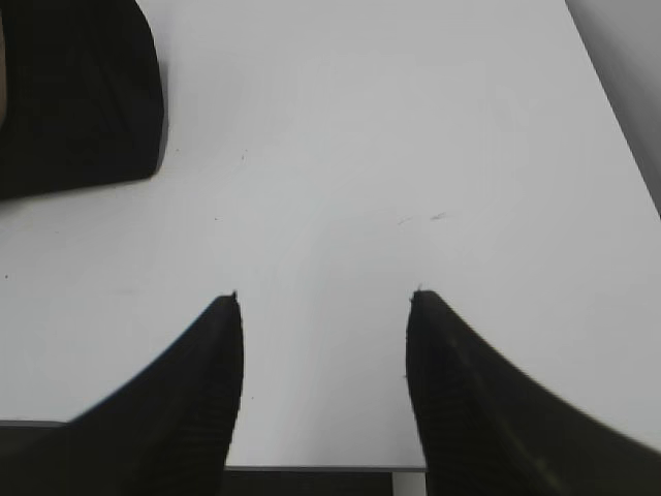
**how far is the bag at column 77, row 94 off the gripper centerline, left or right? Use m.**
My estimate is 0.166 metres left.

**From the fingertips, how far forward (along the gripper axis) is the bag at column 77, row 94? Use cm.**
About 26.2 centimetres along the axis.

